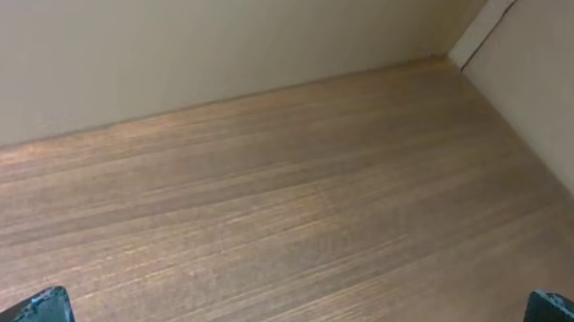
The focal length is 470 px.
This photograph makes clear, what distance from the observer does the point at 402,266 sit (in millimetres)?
472

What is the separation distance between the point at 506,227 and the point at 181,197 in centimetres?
36.6

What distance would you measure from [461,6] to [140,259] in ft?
1.680

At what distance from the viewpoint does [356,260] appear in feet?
1.525

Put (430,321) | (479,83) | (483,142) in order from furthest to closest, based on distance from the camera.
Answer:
(479,83) > (483,142) > (430,321)

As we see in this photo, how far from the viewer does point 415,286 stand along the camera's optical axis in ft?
1.516

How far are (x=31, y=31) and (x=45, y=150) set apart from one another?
0.465 feet

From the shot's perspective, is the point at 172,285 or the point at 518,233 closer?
the point at 172,285

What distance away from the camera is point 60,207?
43.2 cm

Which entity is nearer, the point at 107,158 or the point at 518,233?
the point at 107,158

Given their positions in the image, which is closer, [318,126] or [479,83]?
[318,126]

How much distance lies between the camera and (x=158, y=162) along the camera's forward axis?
0.482 metres

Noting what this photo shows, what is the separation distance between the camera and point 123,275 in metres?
0.408

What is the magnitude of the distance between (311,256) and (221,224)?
0.091 metres

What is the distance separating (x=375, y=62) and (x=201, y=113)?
254mm

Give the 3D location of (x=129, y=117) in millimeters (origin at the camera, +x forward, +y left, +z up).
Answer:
(494, 163, 45)

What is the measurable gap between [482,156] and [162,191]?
39.7 cm

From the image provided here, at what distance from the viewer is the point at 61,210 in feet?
1.411

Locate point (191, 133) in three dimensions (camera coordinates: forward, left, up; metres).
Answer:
(0.512, 0.102, 0.030)

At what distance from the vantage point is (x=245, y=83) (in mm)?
538

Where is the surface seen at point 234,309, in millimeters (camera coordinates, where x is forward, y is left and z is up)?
(411, 44, -128)

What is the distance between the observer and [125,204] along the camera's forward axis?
0.447 meters

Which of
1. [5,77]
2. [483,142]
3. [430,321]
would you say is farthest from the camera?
[483,142]
